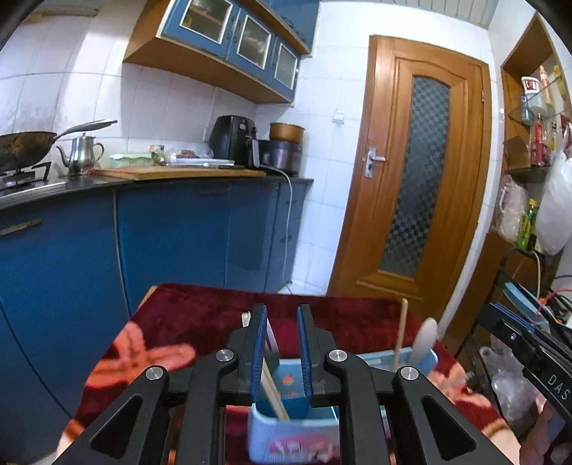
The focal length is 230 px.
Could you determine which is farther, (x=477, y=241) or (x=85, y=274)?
(x=477, y=241)

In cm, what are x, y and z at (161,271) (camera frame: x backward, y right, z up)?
(-64.3, -39.0, -11.6)

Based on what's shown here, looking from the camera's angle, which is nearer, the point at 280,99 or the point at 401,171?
the point at 401,171

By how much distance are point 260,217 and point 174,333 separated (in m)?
0.85

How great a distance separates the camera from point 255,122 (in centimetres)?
162.2

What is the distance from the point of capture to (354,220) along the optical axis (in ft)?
4.46

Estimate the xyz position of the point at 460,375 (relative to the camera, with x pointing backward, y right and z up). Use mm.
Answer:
(-259, 308, -241)

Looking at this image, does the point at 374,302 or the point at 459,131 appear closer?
the point at 374,302

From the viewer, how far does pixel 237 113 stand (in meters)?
1.43

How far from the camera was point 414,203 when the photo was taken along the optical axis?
122.5 centimetres

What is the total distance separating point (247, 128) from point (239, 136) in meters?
0.07

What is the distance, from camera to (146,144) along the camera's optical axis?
924 mm

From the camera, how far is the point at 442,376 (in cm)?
26.0

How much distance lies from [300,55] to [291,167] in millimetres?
913

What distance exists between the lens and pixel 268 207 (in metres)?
1.16

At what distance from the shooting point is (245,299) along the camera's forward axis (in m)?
0.42

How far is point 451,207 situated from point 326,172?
830mm

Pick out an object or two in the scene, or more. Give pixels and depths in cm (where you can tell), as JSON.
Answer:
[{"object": "wooden stick", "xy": [400, 331]}, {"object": "white spoon", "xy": [426, 340], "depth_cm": 18.9}, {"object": "chopstick", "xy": [275, 393]}, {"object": "light blue utensil box", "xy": [292, 433], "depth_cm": 11.8}, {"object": "red blanket-covered table", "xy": [199, 315], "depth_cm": 34.9}, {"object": "wooden door", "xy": [420, 173], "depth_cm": 117.4}]
